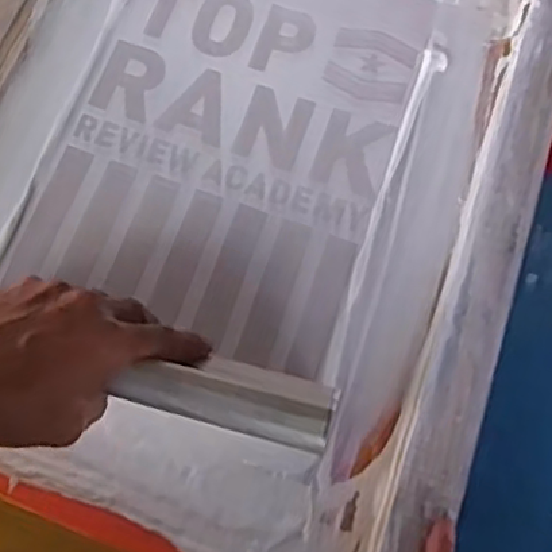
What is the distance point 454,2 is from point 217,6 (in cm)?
19.9

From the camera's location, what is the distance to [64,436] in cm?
41.7

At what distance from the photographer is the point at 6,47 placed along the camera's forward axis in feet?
2.043

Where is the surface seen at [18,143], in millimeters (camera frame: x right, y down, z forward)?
(-203, -104, 615)

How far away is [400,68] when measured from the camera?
66.8 cm

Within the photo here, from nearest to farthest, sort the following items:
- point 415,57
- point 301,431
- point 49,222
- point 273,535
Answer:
1. point 301,431
2. point 273,535
3. point 49,222
4. point 415,57

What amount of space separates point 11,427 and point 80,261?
0.216 m

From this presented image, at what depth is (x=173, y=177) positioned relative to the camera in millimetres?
621

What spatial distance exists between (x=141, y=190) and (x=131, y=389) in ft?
0.745

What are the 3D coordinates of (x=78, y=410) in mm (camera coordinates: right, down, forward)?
(-102, 69, 416)

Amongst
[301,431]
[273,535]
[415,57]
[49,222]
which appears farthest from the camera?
[415,57]

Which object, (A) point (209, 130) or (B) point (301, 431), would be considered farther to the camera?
(A) point (209, 130)

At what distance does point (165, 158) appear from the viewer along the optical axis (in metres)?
0.626

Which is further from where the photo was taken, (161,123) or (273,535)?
(161,123)

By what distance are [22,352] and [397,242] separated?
0.320m

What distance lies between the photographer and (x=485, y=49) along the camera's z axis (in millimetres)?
681

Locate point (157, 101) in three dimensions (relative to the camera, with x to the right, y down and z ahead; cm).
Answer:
(-9.6, -14.1, 64.2)

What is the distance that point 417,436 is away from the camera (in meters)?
0.547

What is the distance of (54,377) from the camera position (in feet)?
1.293

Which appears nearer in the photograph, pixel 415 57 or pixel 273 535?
pixel 273 535

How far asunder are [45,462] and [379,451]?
0.226 m

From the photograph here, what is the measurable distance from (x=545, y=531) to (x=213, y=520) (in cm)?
21.6

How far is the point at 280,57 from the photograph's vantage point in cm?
66.3
